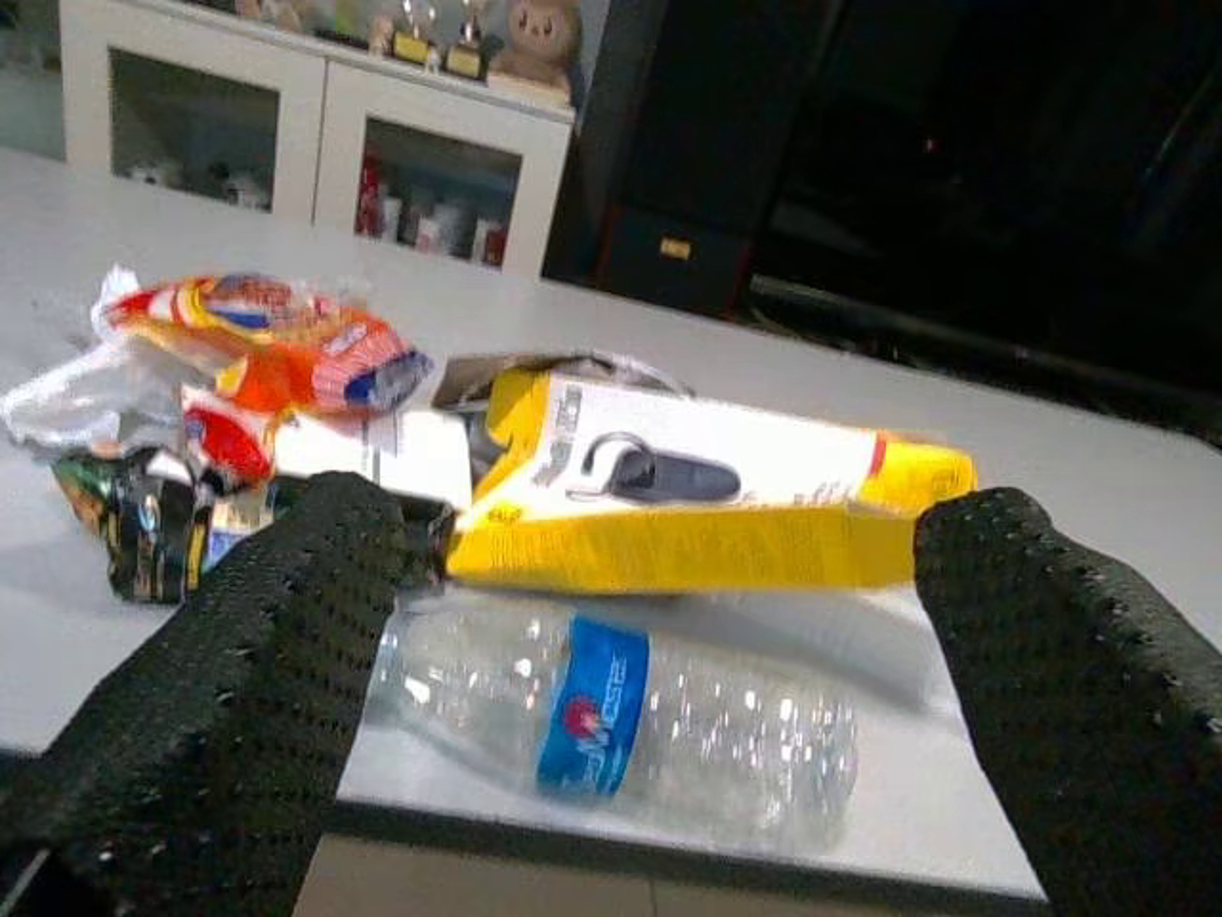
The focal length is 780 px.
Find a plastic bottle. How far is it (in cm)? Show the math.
Location: (621, 717)
Edges: (596, 795), (638, 634)
Apparent span = sqrt((638 - 596)**2 + (795 - 634)**2) = 166 px
Real span ~ 4.5 cm
Distance = focal length * real span / apparent span = 780 * 4.5 / 166 = 21.1 cm
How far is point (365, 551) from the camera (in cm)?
8.7
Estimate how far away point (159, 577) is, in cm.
24.8
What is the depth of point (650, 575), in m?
0.272
